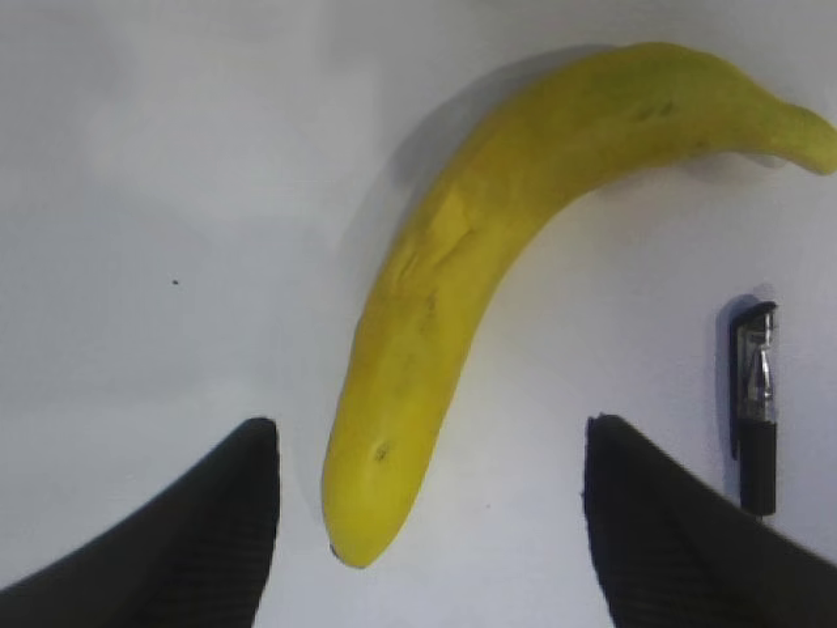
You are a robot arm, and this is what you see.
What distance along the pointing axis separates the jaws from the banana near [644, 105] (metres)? 0.080 metres
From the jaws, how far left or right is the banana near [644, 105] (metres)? 0.058 metres to the right
